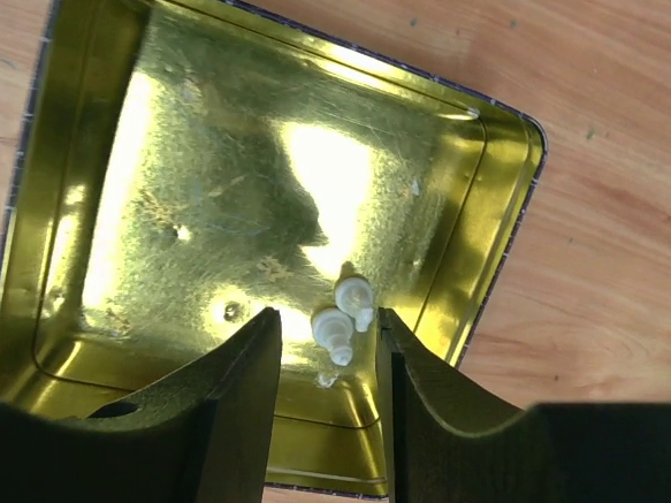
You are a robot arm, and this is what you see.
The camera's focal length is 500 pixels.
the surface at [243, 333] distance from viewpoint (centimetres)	12.0
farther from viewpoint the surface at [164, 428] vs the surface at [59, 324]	surface at [59, 324]
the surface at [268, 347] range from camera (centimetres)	12.1
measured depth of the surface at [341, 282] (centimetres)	23.4
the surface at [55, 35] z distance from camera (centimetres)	14.7
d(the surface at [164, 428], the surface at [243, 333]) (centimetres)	5.9
